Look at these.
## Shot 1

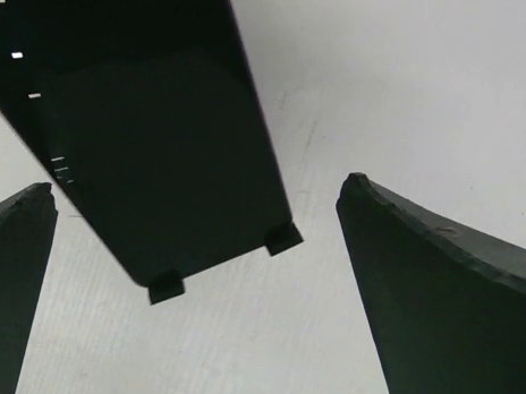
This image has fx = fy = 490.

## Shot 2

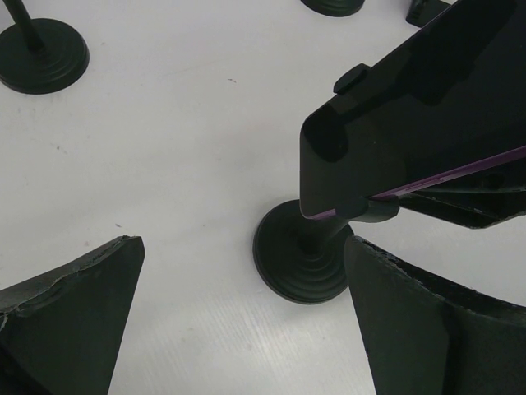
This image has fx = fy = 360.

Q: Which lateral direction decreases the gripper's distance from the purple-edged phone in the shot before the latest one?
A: Left
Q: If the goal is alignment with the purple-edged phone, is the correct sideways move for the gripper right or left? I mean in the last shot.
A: Right
